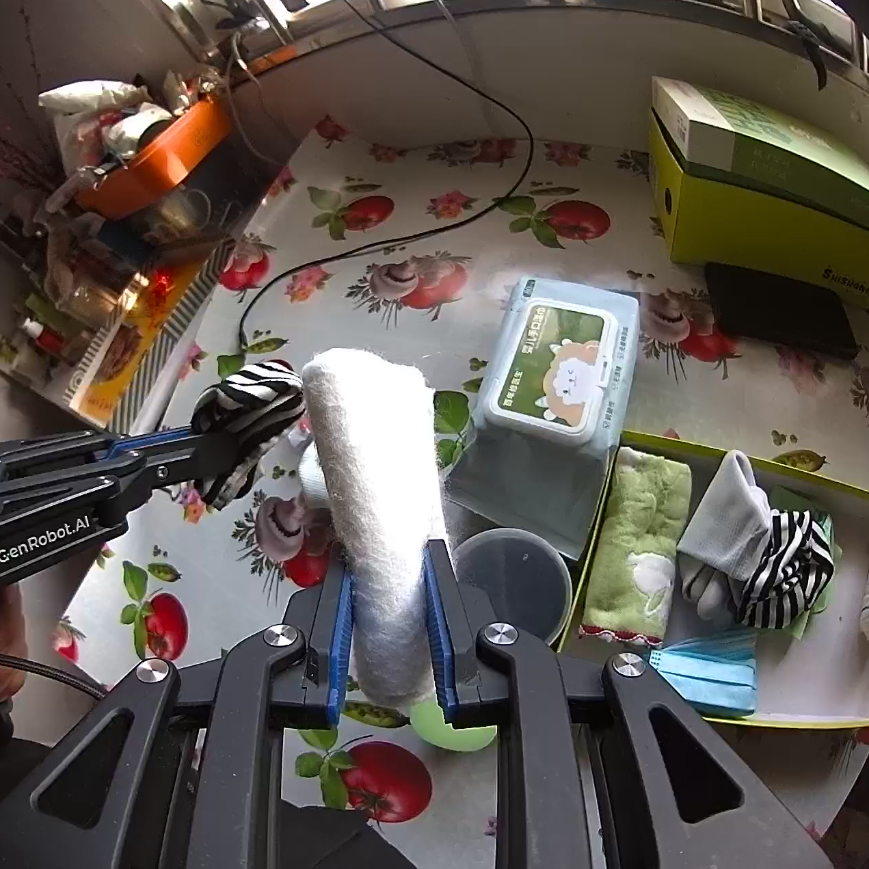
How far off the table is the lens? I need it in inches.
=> 10.8
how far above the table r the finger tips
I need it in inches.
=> 5.9
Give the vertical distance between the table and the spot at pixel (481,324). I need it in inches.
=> 0.0
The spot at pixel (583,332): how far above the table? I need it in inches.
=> 2.6
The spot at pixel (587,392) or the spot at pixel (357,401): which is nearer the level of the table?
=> spot at pixel (587,392)
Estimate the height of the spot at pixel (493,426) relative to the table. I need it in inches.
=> 2.5
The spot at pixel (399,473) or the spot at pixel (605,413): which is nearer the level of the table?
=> spot at pixel (605,413)
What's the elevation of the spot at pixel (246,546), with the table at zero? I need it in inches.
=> 0.0
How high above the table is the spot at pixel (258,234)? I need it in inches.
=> 1.6
